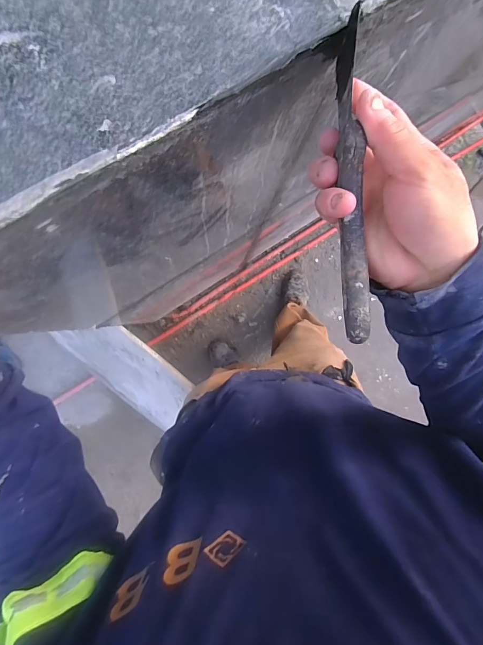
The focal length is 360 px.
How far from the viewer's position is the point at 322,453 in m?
0.302

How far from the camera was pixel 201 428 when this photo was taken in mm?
474

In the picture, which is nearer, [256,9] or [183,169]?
[256,9]

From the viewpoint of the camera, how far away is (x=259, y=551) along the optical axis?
23.9 centimetres

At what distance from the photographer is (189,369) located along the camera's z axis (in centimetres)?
136.9

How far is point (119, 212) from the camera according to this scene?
0.272 metres

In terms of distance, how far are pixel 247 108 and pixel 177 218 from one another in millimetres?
156

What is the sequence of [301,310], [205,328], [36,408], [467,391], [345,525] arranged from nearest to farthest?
[345,525]
[467,391]
[36,408]
[301,310]
[205,328]

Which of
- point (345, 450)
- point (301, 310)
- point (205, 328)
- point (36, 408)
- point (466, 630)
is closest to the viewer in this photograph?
point (466, 630)

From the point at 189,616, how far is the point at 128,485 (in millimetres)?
1235

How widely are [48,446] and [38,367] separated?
1.109 metres

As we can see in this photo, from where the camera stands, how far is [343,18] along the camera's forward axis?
0.206 meters

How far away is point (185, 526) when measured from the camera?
0.282 metres

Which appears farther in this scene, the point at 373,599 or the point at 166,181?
the point at 166,181

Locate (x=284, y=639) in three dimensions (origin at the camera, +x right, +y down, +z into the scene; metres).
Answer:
(0.021, 0.150, 0.185)

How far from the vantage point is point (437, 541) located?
0.656ft

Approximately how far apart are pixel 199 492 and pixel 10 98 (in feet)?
1.035

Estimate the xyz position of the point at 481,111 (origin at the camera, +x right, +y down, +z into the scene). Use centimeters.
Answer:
(96.6, -85.0, 132.8)

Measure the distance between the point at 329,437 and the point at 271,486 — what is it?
66 millimetres

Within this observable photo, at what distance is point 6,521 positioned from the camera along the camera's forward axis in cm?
32.2

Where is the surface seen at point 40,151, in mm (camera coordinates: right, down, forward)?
(-115, -98, 200)

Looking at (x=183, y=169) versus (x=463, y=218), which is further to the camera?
(x=183, y=169)

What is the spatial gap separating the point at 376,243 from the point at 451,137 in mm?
1535
